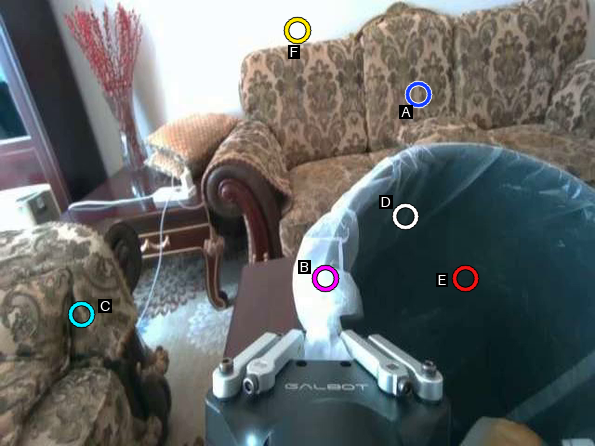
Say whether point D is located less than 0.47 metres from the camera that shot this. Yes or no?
yes
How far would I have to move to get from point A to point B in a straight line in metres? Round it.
roughly 1.9 metres
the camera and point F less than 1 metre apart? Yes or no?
no
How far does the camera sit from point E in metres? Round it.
roughly 0.3 metres
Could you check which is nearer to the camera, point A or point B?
point B
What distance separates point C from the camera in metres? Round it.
roughly 0.8 metres
